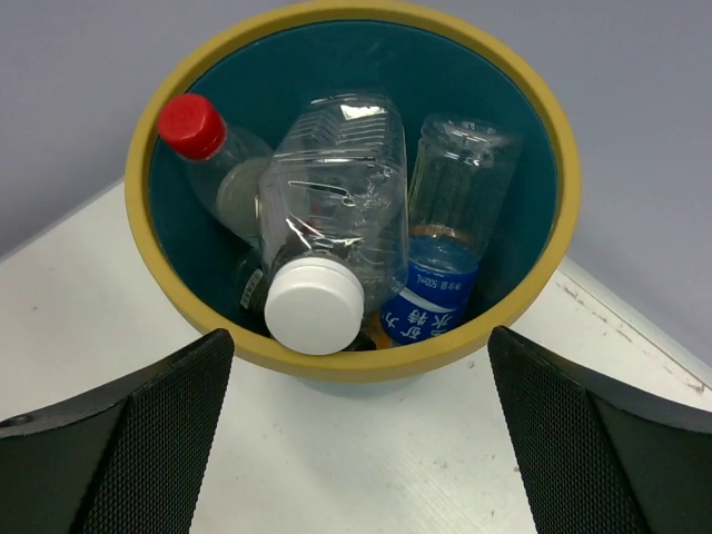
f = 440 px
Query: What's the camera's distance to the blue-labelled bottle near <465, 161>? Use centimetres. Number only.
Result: 26.7
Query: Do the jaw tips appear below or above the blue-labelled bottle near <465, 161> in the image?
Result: below
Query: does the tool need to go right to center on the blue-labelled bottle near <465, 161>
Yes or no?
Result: yes
